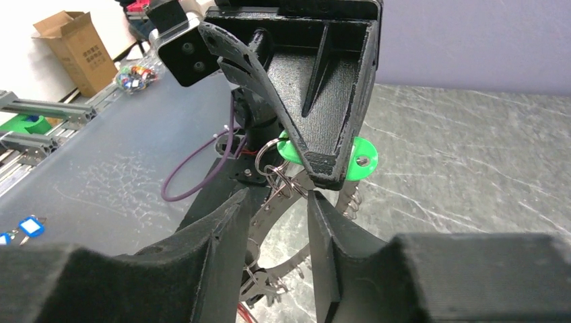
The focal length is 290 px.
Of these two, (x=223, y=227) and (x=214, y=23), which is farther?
(x=214, y=23)

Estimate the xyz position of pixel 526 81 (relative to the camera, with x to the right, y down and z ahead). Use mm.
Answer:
(509, -169, 624)

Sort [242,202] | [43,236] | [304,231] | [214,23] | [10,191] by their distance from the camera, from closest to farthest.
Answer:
1. [242,202]
2. [214,23]
3. [304,231]
4. [43,236]
5. [10,191]

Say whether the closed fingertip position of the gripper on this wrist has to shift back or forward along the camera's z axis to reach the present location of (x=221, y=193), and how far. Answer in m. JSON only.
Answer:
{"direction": "forward", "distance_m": 0.348}

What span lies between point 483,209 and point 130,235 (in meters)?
0.540

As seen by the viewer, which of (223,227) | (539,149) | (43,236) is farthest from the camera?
(539,149)

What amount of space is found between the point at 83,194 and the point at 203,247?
0.577m

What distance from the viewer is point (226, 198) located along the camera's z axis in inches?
19.20

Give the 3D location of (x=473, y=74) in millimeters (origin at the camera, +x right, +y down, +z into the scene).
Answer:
(405, -191, 644)

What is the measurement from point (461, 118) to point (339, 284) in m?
0.630

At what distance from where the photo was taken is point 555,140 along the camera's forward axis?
517 mm

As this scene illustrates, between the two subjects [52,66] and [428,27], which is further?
[52,66]

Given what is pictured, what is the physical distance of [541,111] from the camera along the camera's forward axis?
57.5 centimetres

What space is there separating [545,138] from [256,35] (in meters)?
0.600

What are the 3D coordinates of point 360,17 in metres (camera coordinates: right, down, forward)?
(0.034, -0.069, 0.141)

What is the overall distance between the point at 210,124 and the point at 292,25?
0.518m

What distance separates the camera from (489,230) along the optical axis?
40.7 centimetres

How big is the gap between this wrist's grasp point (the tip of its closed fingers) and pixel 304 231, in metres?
0.301

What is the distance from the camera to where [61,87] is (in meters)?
2.387

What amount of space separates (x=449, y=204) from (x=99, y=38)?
2863 mm

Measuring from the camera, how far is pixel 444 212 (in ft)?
1.424

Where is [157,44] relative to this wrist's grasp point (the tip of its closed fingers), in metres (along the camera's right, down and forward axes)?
(-0.086, -0.099, 0.052)

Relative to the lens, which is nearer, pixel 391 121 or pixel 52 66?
pixel 391 121

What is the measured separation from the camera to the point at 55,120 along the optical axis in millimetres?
722

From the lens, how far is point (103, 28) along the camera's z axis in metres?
2.652

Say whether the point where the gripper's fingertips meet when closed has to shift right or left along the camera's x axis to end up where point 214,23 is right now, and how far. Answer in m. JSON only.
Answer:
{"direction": "left", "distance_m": 0.038}

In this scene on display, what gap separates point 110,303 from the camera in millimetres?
40
